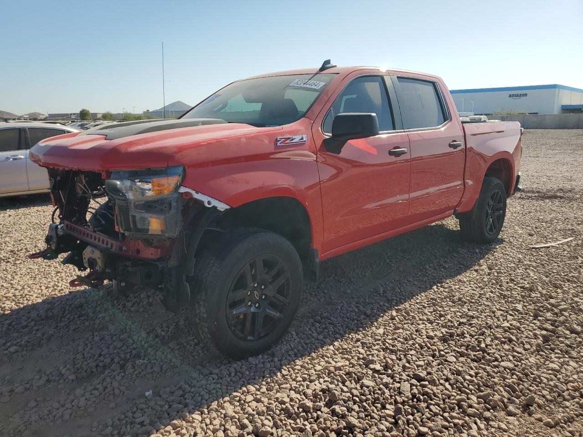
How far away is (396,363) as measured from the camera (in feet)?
10.2

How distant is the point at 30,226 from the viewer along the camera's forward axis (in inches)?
269

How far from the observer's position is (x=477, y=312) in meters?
3.90

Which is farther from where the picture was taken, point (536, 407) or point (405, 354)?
point (405, 354)

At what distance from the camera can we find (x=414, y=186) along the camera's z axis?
172 inches

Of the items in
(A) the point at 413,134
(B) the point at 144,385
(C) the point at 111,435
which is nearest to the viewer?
(C) the point at 111,435

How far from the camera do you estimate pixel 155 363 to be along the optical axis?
3.18 m

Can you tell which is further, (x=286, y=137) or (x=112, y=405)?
(x=286, y=137)

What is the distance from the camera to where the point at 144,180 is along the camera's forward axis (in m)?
2.64

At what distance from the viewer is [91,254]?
2.96m

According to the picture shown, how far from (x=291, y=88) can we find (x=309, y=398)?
248 cm

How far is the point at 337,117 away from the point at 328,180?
46cm

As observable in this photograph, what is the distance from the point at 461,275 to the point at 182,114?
334 cm

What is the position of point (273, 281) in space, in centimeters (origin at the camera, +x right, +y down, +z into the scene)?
(-12, 44, 326)

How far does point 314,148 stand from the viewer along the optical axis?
3.38 metres

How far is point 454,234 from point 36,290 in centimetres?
508

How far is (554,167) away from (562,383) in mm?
13139

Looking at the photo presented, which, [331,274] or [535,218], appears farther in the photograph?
[535,218]

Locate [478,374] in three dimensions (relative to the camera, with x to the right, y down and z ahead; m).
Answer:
(1.21, 1.02, 2.98)

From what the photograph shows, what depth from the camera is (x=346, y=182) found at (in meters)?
3.63

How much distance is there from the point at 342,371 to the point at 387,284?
1690mm

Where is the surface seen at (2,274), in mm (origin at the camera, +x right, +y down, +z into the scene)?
(-3028, 590, 4820)

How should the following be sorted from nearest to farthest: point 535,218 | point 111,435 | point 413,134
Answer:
point 111,435
point 413,134
point 535,218
